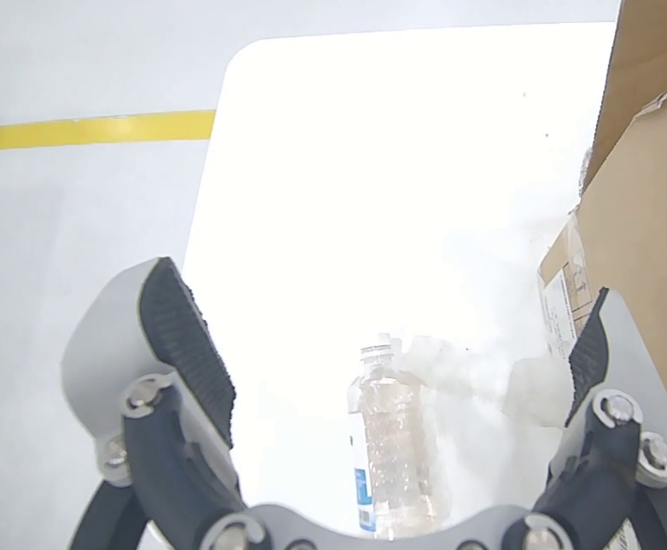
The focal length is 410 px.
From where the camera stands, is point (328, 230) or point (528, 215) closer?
Point (528, 215).
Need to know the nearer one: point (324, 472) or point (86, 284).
Point (324, 472).
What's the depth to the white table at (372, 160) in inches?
17.6 in.
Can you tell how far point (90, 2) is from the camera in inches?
63.5 in.
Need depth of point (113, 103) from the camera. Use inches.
57.0 in.
